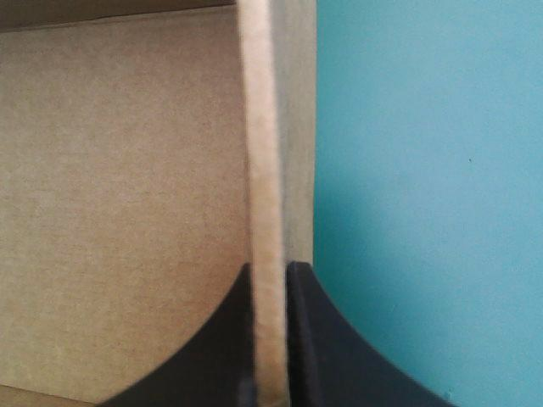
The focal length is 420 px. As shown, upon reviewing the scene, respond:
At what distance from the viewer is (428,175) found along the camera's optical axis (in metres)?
0.333

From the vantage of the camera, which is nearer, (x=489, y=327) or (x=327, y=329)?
(x=327, y=329)

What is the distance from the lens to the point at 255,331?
0.086m

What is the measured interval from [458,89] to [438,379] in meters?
0.222

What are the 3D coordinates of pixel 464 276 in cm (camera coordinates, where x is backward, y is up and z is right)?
(-31.1, -6.9, 14.3)

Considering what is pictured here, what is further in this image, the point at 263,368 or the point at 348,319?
the point at 348,319

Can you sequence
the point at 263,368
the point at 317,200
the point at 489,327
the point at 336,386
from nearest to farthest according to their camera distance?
the point at 336,386, the point at 263,368, the point at 489,327, the point at 317,200

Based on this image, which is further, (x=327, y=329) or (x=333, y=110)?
(x=333, y=110)

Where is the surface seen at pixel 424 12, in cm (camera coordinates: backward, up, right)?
(-36.1, 14.7, 13.2)

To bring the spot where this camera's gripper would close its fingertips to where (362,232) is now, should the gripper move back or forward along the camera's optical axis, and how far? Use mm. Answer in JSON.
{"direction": "forward", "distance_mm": 215}

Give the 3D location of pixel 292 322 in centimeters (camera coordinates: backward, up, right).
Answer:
(-9.6, -3.2, 0.5)

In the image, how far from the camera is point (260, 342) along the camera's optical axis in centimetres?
8.8

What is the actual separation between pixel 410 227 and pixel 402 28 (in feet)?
0.565

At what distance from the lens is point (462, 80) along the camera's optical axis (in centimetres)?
34.1

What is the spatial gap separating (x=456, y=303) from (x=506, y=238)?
6.0cm

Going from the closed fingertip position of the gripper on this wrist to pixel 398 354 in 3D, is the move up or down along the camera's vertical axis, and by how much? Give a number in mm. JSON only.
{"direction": "down", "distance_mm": 94}

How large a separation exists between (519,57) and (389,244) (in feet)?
0.589

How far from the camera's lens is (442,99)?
34.3 centimetres

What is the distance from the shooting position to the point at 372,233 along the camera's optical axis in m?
0.335

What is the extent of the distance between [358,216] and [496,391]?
0.499ft

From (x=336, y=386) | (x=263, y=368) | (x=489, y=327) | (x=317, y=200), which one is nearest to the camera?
(x=336, y=386)

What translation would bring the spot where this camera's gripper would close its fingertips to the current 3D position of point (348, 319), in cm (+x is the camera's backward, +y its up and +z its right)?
(-20.5, -7.3, 5.9)

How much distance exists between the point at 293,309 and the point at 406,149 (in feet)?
0.898

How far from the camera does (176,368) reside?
0.228ft

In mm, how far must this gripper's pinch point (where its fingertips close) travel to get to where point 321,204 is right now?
234

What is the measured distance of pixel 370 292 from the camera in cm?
32.7

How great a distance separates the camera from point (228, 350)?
76mm
